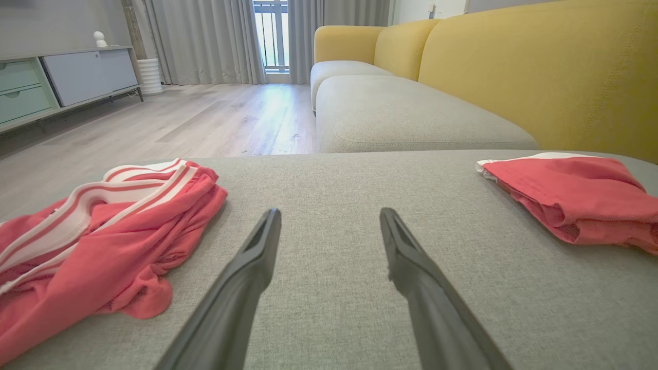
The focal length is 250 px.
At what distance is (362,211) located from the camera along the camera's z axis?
25.9 centimetres

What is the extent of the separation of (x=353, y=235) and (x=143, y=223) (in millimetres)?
167

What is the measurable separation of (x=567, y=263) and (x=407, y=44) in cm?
181.7

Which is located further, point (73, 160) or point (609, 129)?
point (73, 160)

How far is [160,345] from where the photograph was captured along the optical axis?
0.496 ft

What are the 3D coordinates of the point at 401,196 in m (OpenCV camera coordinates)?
(0.082, 0.000, 0.283)

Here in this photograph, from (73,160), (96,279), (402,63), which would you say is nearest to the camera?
(96,279)

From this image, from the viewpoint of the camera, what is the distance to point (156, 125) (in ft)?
5.877

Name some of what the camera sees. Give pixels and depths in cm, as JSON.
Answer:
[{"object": "low cabinet", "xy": [61, 82], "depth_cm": 157.4}, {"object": "yellow-backed sofa", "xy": [514, 61], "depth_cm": 77.5}]

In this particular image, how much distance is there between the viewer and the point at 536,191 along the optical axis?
0.774 ft

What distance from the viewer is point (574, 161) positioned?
10.26 inches

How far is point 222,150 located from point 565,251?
4.799 feet

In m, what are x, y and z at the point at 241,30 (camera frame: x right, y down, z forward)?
(-1.107, -2.097, 3.112)

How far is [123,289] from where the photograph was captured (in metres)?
0.161

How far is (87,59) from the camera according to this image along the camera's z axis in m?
1.772

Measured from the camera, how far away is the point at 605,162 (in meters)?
0.262

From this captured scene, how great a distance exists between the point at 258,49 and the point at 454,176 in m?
3.631

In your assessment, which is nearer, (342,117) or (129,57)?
(342,117)
